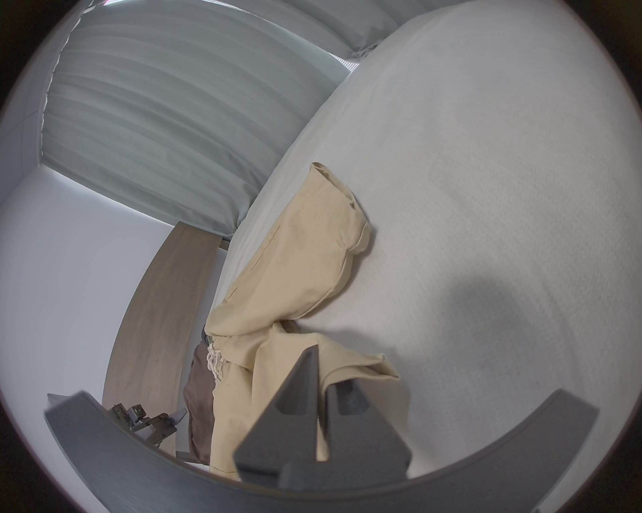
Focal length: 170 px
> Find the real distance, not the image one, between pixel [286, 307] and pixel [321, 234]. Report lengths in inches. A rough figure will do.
3 in
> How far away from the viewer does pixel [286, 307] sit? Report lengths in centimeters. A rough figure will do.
14 cm
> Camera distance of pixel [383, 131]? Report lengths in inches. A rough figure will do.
7 in
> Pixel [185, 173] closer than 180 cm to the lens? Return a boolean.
true
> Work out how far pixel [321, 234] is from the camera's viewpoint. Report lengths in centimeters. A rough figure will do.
15 cm
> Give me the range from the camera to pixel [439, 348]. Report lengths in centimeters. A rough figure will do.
7 cm
